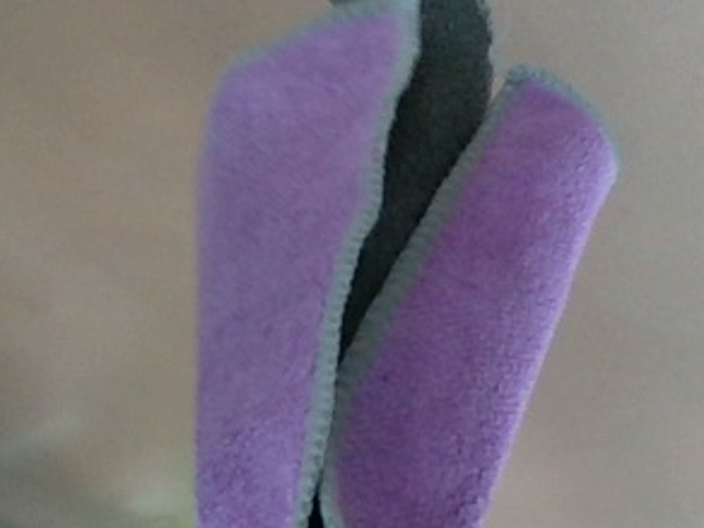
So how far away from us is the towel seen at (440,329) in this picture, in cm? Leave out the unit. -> 17.4
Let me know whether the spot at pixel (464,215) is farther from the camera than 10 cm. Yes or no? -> yes
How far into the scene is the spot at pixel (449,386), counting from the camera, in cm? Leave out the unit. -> 16.9
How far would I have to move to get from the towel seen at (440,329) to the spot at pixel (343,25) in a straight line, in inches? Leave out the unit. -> 2.6
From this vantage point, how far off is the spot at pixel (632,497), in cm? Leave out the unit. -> 75.2
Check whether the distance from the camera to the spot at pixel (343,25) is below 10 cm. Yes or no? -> no
